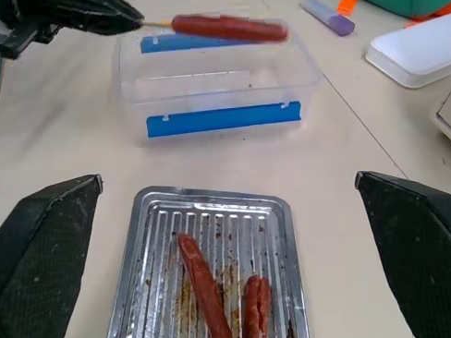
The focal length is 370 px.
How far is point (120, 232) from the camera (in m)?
0.30
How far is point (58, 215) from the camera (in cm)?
7.5
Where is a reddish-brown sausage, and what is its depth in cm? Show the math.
Pixel: (258, 293)
Opposite edges: (243, 325), (267, 326)
Span in the image = sqrt((267 - 243)^2 + (326 - 325)^2) = 24 px
Real span ≈ 1.6 cm
Depth = focal length * real span / span in the image = 370 * 1.6 / 24 = 24.7 cm
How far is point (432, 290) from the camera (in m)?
0.07
